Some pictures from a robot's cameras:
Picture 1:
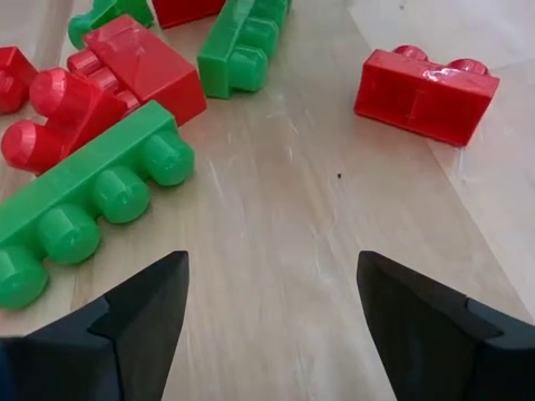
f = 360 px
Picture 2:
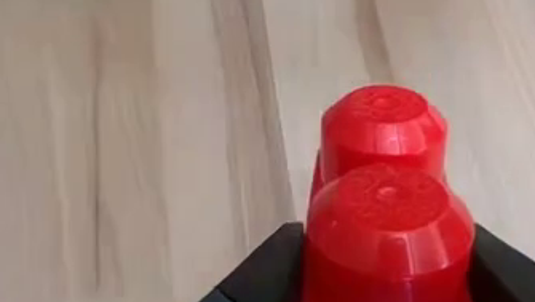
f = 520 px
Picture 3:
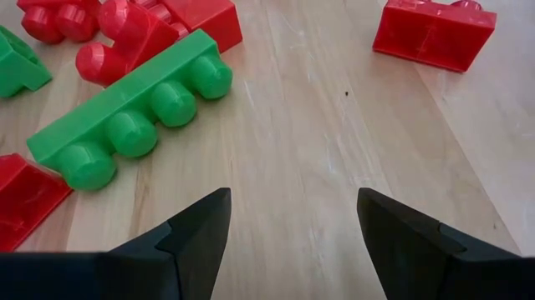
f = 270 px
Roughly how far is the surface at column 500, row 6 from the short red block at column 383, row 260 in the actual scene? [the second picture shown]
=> 7.1 inches.
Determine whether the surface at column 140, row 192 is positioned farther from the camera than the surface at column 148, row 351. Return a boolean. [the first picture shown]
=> True
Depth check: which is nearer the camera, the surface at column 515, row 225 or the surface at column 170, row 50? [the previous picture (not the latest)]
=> The surface at column 515, row 225.
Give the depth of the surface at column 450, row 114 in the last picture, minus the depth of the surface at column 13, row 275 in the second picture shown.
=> -1.3 inches.
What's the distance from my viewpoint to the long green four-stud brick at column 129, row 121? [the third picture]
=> 6.5 inches.
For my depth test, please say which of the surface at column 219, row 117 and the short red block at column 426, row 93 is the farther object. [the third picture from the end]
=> The surface at column 219, row 117.
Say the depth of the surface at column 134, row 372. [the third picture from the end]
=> 2.5 inches.
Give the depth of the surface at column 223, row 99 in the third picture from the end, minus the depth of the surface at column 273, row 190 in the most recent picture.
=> 3.3 inches.
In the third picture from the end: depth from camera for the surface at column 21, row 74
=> 9.9 inches.
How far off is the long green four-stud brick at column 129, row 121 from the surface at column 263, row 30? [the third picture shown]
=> 5.2 inches.
